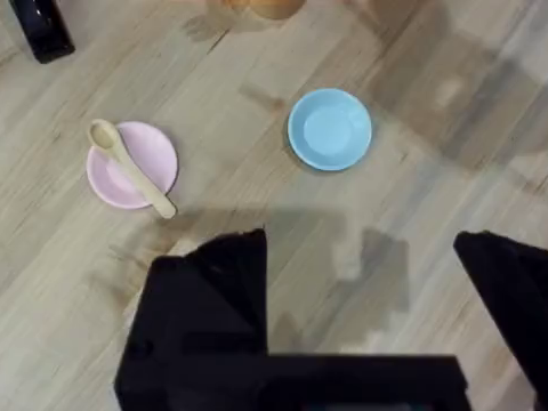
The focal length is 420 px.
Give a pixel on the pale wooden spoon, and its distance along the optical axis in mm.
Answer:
(134,171), 368 mm

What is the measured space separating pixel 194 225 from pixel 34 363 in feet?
0.591

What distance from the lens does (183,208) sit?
38.1cm

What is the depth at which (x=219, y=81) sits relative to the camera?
0.399 m

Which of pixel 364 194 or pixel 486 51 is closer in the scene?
pixel 364 194

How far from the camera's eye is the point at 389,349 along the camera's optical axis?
38.1cm

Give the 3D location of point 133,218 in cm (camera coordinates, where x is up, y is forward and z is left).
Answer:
(-1.2, 37.6, 12.8)

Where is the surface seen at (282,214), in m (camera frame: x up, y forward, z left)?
(-0.008, 0.388, -0.008)

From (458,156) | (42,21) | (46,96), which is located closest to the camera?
(42,21)

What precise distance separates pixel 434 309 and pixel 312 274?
0.391ft

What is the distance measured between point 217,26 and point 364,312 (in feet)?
1.004

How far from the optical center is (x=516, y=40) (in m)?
0.430

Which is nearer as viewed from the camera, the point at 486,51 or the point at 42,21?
the point at 42,21

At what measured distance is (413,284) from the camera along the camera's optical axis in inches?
15.37

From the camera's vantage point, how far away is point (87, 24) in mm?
394

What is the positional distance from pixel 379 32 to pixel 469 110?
11.8 cm

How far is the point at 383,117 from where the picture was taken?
408 mm

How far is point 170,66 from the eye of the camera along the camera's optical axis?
1.300ft
